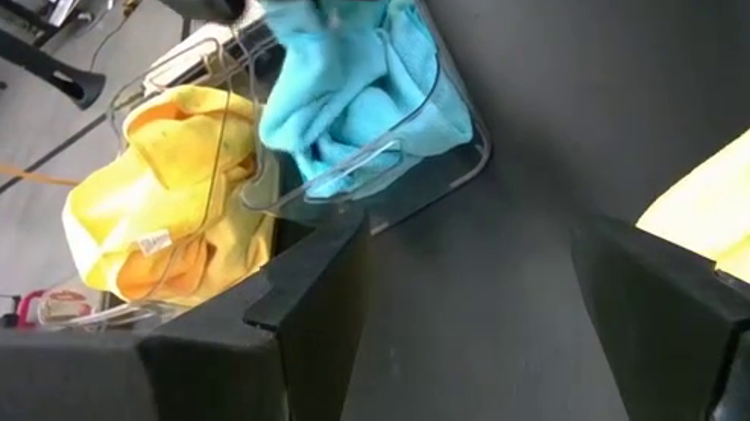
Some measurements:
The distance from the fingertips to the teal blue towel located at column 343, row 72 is 26 cm.
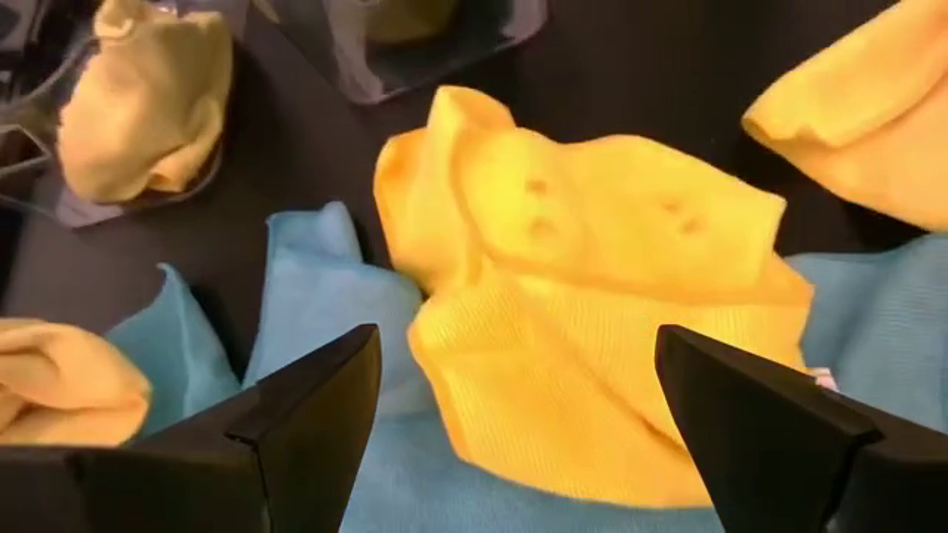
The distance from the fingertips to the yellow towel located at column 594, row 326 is 8 cm.
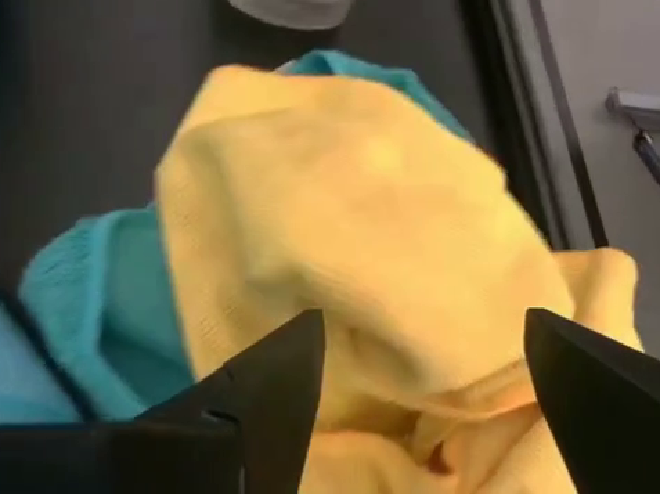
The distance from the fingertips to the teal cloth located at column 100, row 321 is 10 cm.
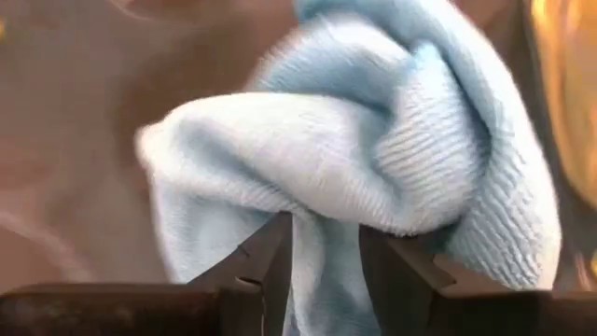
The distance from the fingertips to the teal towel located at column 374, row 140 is 4 cm.
